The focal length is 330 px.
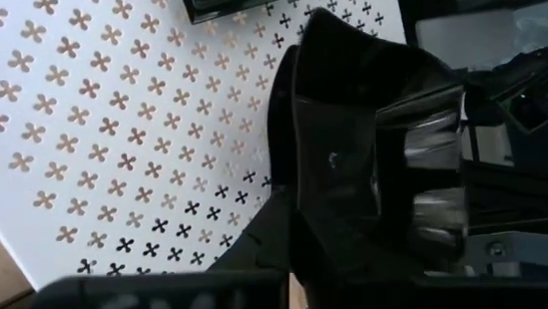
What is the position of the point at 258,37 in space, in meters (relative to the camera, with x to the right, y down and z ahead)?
(-0.007, -0.056, 0.155)

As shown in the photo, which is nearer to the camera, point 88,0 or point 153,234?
point 88,0

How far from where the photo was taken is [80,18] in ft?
0.383

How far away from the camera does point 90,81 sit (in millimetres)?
122

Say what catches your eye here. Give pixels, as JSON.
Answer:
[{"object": "wavy-edged mini plate", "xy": [374, 160]}]

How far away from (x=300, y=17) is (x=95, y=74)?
0.330 feet

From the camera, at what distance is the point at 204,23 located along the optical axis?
0.141 meters

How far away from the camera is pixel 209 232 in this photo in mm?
156

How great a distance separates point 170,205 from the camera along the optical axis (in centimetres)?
14.4

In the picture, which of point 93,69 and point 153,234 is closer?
point 93,69

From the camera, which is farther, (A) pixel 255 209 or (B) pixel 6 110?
(A) pixel 255 209

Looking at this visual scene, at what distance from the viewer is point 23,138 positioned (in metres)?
0.113

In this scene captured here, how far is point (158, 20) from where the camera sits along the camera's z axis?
13.1 cm

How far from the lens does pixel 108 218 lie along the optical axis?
0.132m

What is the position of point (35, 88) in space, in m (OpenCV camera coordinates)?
(-0.086, -0.024, 0.113)

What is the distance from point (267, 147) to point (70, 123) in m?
0.087

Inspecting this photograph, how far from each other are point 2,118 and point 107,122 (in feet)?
0.109

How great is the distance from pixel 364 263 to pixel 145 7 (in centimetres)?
12.4
